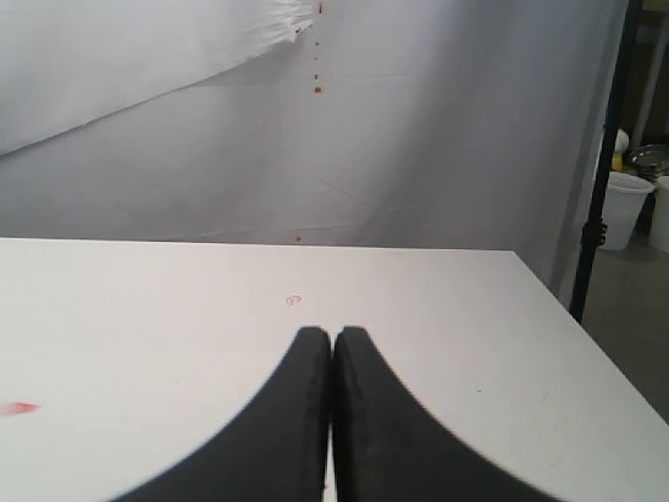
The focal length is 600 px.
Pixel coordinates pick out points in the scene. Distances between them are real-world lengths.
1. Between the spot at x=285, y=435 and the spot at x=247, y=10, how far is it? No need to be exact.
Straight line: 86 cm.
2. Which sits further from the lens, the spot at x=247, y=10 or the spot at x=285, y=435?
The spot at x=247, y=10.
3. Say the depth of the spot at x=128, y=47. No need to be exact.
About 86 cm.
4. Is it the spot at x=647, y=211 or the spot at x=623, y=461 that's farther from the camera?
Farther: the spot at x=647, y=211
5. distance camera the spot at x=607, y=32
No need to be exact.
Somewhere near 94 cm.
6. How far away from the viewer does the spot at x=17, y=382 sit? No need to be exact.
About 45 cm from the camera.
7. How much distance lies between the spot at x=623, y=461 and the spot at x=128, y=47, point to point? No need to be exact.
Around 79 cm.
